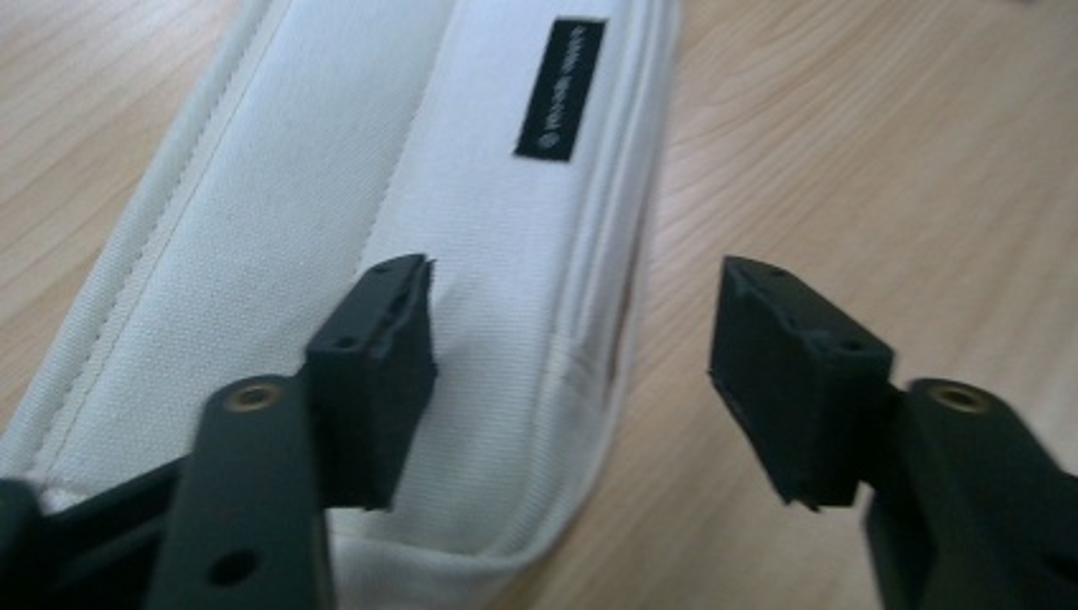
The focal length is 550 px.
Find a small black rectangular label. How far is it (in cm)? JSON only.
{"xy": [560, 87], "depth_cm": 17.7}
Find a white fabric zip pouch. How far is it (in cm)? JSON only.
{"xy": [382, 191], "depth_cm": 16.4}
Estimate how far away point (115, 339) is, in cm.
14.7
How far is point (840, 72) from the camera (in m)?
0.183
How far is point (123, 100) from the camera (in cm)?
17.2
